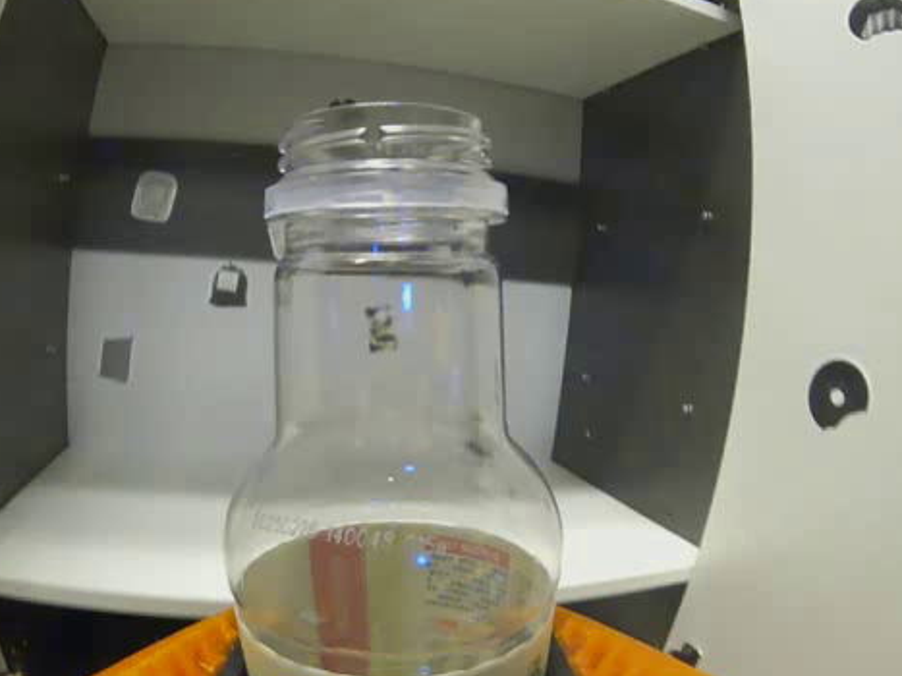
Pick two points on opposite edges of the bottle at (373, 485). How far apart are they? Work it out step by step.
True span ~ 5.4 cm
Edges: (244, 485), (551, 485)
Apparent span = 551 - 244 = 307 px
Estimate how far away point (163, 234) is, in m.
0.509
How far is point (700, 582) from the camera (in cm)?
34.6
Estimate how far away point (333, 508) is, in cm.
9.2
